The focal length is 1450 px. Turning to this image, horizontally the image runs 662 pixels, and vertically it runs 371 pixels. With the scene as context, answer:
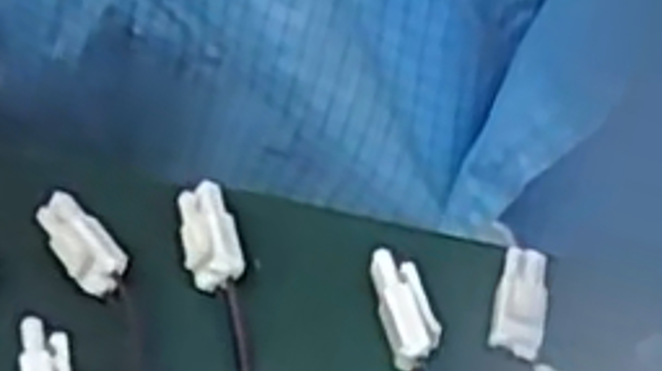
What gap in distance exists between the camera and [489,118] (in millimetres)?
325

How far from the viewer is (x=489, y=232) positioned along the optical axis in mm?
338

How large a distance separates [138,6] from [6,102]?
0.068m

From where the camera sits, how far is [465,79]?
0.330 meters

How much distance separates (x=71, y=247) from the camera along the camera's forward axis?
0.318 metres

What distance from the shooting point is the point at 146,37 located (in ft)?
1.226

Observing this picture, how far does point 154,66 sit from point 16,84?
4.9 centimetres

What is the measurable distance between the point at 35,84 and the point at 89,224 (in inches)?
3.69

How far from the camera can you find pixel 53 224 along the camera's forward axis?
0.320 m

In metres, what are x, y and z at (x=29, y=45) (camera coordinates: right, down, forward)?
(-0.081, -0.038, 0.392)

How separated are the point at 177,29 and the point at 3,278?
0.085 m

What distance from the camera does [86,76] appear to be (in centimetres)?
39.2

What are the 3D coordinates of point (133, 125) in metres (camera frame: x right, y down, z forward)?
(-0.054, -0.016, 0.398)

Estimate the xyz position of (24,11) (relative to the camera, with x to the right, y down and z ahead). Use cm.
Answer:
(-8.1, -4.6, 38.4)

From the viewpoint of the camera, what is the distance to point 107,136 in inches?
16.06

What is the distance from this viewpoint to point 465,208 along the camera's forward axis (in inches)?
13.38
